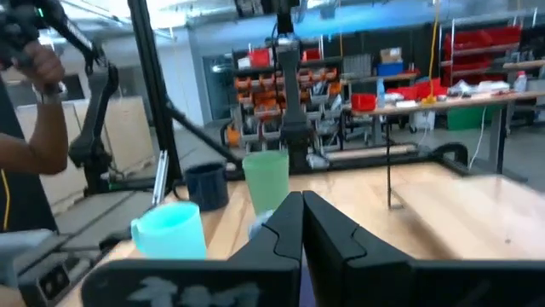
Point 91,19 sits 433 centimetres from the camera.
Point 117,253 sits 48 centimetres from the camera.
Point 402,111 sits 220 centimetres from the camera.
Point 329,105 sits 228 centimetres from the camera.
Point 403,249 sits 40 centimetres from the camera.
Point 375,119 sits 261 centimetres from the camera.
